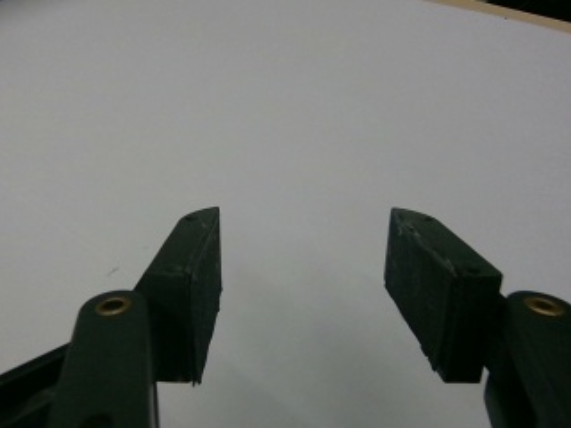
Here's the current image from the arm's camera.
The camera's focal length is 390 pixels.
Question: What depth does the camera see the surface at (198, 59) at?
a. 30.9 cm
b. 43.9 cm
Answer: a

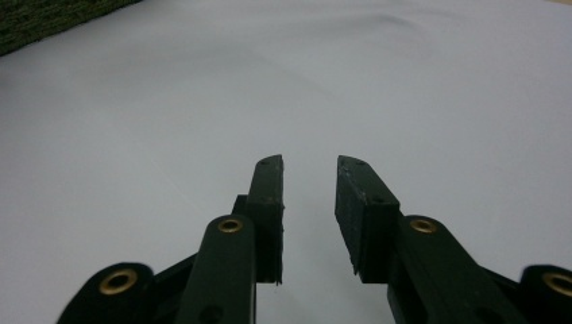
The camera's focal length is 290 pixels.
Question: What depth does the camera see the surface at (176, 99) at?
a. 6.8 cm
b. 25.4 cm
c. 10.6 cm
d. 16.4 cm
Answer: b

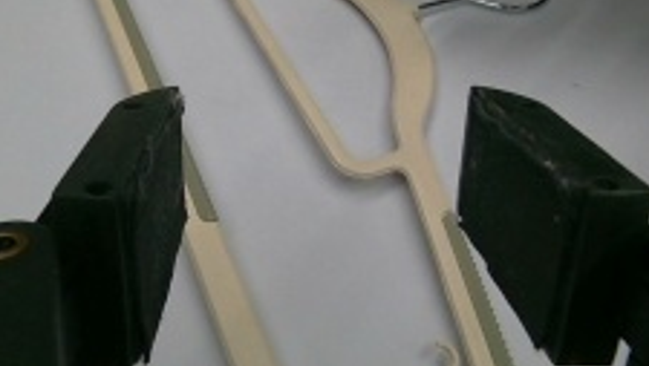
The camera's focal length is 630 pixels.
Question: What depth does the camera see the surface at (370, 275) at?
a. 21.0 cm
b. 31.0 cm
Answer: a

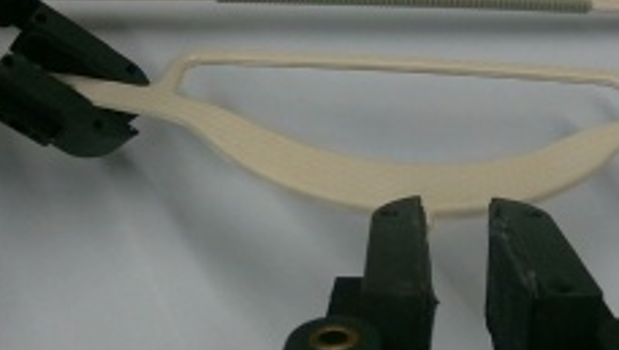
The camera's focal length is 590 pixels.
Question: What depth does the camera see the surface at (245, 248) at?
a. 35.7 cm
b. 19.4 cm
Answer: b

